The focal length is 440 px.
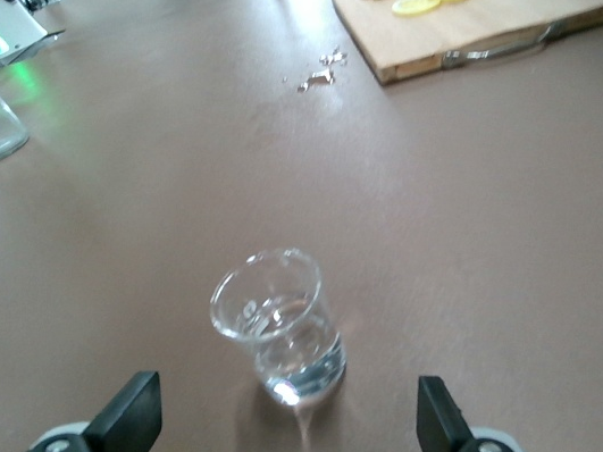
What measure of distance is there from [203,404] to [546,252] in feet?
0.638

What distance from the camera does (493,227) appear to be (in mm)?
251

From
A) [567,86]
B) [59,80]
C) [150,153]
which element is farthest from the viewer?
[59,80]

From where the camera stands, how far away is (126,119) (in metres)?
0.538

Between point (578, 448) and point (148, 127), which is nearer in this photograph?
point (578, 448)

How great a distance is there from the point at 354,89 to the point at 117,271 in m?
0.275

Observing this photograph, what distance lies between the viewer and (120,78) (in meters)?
0.674

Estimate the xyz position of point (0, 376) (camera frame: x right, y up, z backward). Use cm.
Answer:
(-18.3, -9.2, -27.5)

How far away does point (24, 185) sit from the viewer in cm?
47.6

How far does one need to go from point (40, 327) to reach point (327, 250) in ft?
0.652

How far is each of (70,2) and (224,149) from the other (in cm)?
140.0

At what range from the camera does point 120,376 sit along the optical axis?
0.814 ft

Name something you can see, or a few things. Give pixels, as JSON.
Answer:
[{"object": "glass", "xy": [279, 325]}]

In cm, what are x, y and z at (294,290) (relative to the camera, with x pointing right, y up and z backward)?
(-0.3, -3.0, -21.0)

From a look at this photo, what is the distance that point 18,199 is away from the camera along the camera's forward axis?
456 millimetres

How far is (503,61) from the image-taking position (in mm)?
395

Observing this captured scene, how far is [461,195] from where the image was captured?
27.8 cm

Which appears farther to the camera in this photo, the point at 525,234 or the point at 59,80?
the point at 59,80
